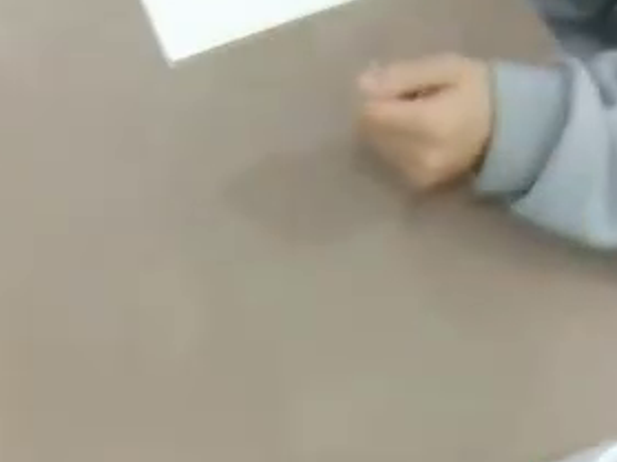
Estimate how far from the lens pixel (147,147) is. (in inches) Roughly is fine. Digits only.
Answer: 22
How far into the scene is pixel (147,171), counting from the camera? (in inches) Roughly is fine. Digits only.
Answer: 21
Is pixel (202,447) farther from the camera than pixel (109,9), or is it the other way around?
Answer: pixel (109,9)
